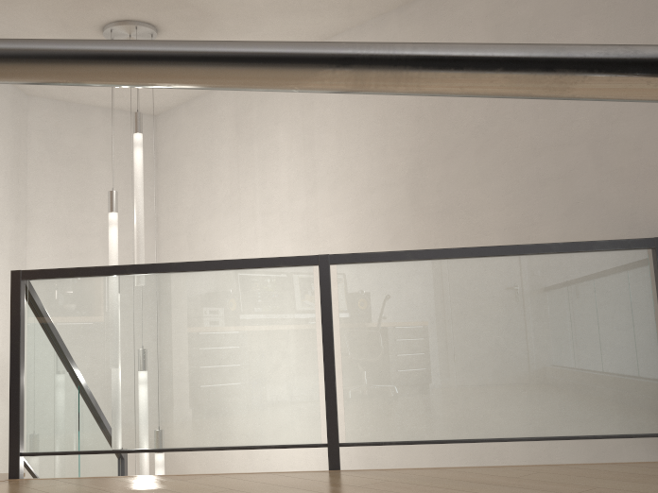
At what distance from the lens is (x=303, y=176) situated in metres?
6.02

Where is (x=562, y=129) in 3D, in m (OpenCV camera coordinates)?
(1.23, -0.62, 4.49)

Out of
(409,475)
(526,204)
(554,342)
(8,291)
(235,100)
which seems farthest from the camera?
(235,100)

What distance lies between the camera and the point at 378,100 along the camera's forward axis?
5.49 meters

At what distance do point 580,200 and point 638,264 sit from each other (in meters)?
0.53

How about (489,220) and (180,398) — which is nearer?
(180,398)

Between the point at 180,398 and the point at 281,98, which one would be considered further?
the point at 281,98

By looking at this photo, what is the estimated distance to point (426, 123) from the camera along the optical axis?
5.18 meters

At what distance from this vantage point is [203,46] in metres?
0.23

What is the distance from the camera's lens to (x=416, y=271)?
4039 millimetres

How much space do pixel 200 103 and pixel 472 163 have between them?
9.68 ft

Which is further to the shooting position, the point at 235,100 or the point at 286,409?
the point at 235,100

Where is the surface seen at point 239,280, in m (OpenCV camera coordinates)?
(-0.43, 0.17, 4.07)

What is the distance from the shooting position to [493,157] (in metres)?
4.81

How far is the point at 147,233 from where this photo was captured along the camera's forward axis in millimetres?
7383

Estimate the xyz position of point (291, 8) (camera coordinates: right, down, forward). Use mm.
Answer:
(-238, -1522, 5297)

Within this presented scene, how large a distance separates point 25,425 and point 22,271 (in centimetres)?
77

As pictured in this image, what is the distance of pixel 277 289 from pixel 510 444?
162cm

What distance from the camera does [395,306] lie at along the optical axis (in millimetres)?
4025

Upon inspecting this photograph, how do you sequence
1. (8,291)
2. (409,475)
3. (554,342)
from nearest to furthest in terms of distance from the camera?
(409,475) → (554,342) → (8,291)

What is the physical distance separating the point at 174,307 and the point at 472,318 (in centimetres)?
142

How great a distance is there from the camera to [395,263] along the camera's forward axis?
13.3 feet

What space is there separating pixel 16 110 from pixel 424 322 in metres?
4.11
